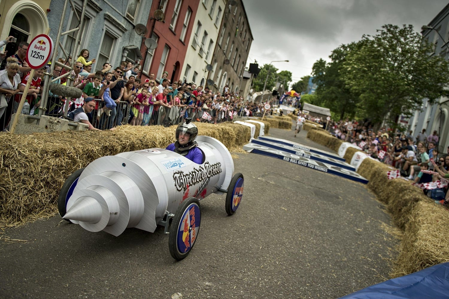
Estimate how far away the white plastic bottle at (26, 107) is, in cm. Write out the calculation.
Endpoints: (26, 99), (25, 114)
True size ~ 30.6 cm
Apparent size = sqrt((26 - 25)**2 + (114 - 99)**2) = 15 px
Focal length ~ 320 px
Distance from the camera = focal length * true size / apparent size = 320 * 30.6 / 15 = 652.8 cm
